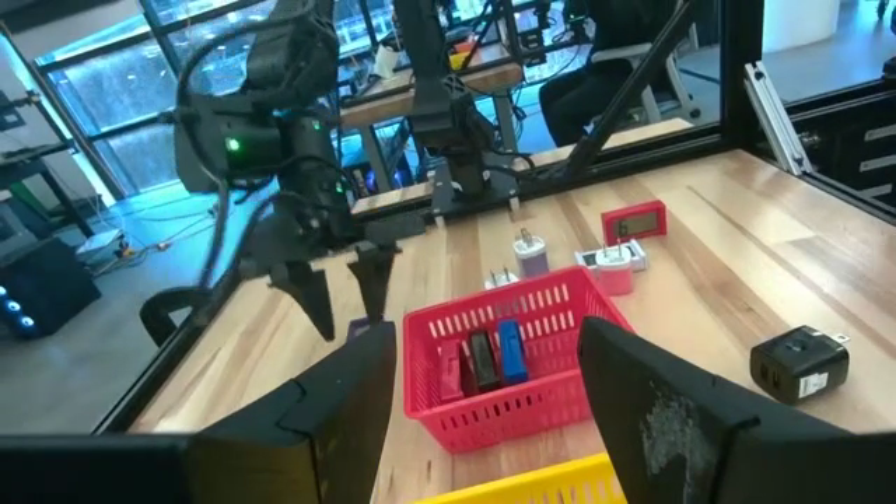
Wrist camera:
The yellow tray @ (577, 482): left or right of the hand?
Looks like right.

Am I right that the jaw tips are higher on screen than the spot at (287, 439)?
Yes.

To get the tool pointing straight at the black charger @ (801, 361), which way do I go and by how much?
Move 19.8 cm to the right and 9.5 cm down.

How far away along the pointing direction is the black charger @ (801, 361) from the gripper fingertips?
13.4 cm.

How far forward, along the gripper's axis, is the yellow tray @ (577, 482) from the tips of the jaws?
Something like 7.6 cm.

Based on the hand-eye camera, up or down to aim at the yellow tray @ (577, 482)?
Nudge it down.

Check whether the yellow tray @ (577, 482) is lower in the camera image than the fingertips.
Yes.

